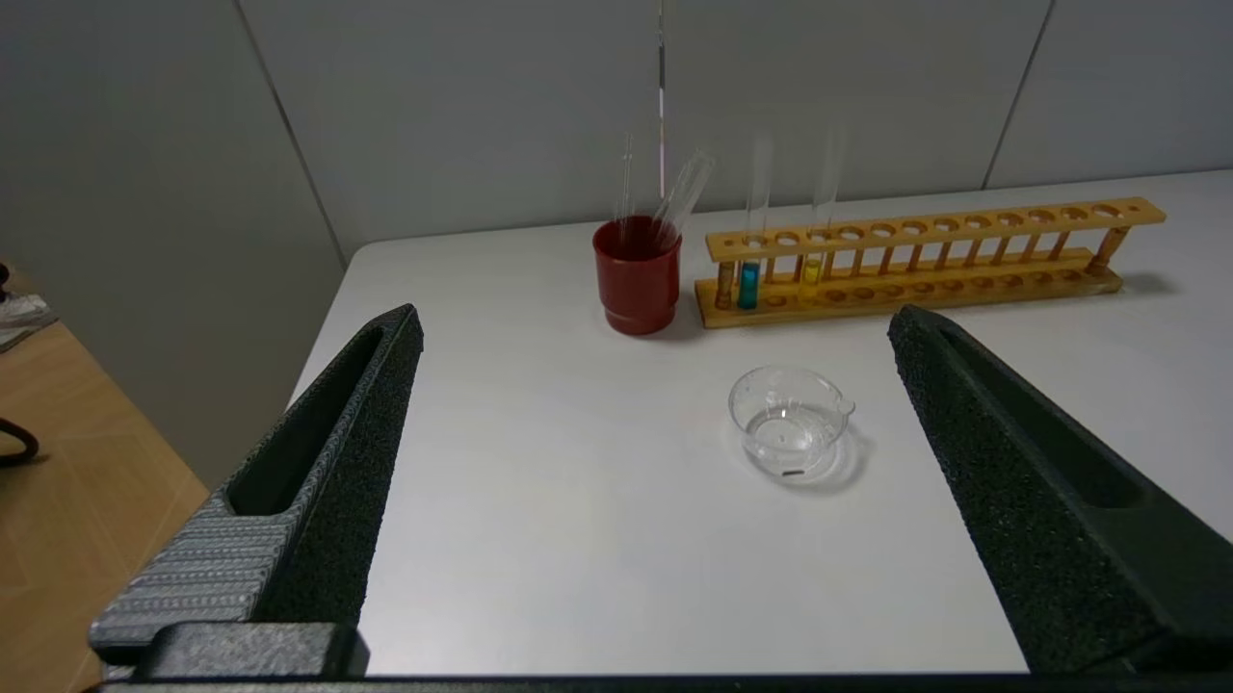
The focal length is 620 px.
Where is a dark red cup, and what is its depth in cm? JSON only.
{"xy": [636, 266], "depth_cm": 53.7}
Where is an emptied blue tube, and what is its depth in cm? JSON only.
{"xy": [747, 299], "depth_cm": 58.6}
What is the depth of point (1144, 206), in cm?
54.7
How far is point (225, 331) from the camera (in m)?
0.880
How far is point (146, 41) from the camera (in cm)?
60.8
